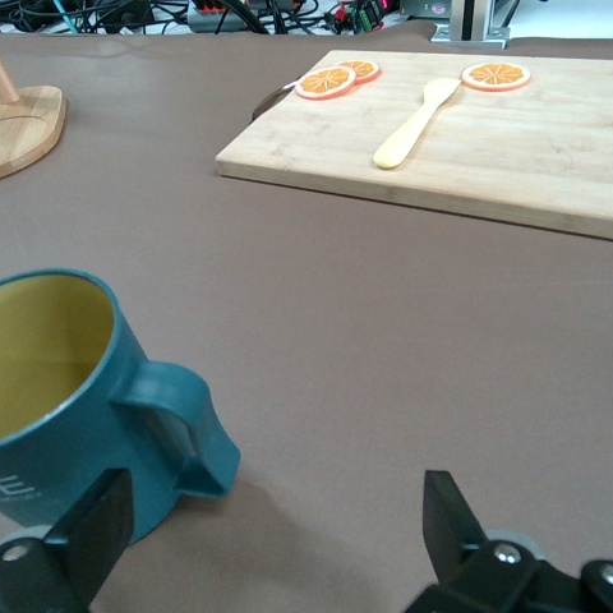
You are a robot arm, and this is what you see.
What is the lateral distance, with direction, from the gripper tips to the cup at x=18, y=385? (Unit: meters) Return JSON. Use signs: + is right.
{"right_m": -0.120}
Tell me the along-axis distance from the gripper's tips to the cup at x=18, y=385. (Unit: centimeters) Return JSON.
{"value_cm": 5.8}
